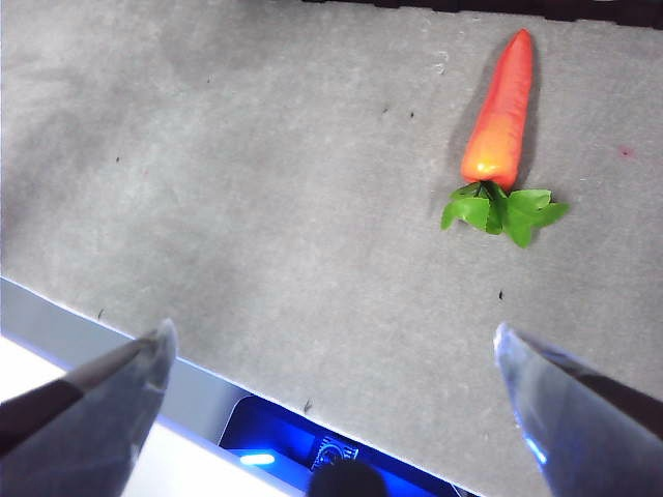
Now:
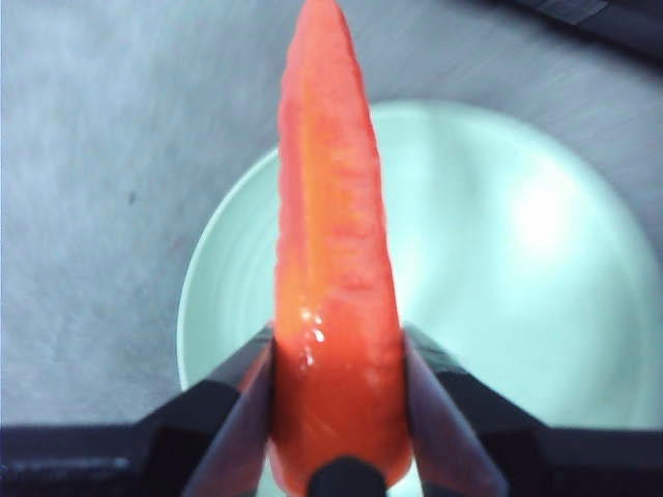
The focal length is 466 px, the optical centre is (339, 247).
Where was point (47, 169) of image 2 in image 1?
[71, 160]
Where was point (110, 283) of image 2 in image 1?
[119, 201]
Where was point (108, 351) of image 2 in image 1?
[126, 233]
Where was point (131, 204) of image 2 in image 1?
[121, 160]
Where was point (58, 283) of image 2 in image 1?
[91, 212]
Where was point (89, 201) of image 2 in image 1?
[98, 167]
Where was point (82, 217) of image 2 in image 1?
[96, 176]
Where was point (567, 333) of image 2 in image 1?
[344, 137]
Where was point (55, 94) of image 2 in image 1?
[65, 122]
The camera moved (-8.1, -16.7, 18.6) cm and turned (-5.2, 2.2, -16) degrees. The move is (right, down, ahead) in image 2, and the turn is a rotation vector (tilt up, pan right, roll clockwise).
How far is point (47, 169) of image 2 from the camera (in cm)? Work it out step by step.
Match in image 1: (71, 160)
Lens distortion: small
With the camera's turn undone = (71, 160) rotated by (5.2, -2.2, 16) degrees = (81, 36)
Disparity in y = 36 − 169 = -133 px
Pixels from centre = 36 − 247 = -211 px
Depth = (focal length × move down − pixels from centre × move ahead) / disparity = (466 × (-16.7) − (-211) × 18.6) / (-133) = (-7782.2 − (-3924.6)) / (-133) = -3857.6 / (-133) = 29.0 cm
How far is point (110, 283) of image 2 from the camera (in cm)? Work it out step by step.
Match in image 1: (119, 201)
Lens distortion: small
With the camera's turn undone = (119, 201) rotated by (5.2, -2.2, 16) degrees = (121, 93)
Disparity in y = 93 − 283 = -190 px
Pixels from centre = 93 − 247 = -154 px
Depth = (focal length × move down − pixels from centre × move ahead) / disparity = (466 × (-16.7) − (-154) × 18.6) / (-190) = (-7782.2 − (-2864.4)) / (-190) = -4917.8 / (-190) = 25.9 cm
